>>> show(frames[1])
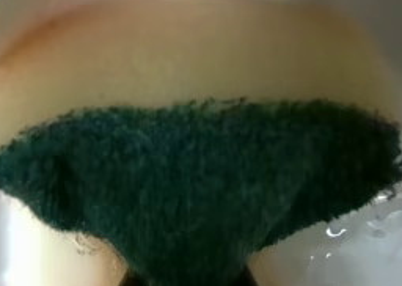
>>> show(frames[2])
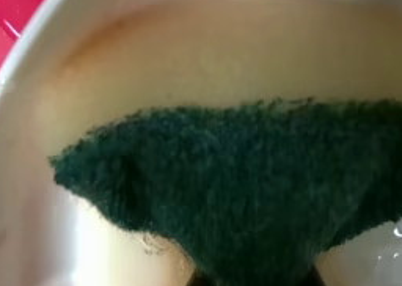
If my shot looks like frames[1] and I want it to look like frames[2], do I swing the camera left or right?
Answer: Left.
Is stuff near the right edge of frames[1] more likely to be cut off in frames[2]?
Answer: Yes.
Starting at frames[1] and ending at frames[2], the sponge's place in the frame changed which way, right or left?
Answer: Right.
